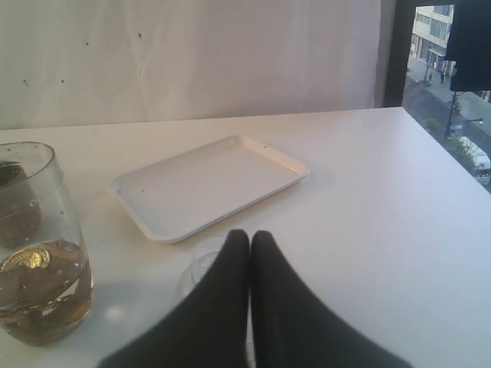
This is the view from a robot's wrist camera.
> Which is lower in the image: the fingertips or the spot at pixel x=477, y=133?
the fingertips
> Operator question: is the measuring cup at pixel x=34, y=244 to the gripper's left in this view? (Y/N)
Y
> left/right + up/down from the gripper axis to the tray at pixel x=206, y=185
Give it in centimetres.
left by 4.9 cm, down by 13.2 cm
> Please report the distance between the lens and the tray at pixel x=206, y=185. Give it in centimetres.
roughly 52.1 cm
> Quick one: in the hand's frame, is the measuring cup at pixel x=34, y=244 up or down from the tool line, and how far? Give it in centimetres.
down by 7.3 cm
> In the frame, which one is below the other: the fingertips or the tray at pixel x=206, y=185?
the fingertips
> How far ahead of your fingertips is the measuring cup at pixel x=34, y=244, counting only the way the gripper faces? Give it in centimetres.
roughly 13.6 cm
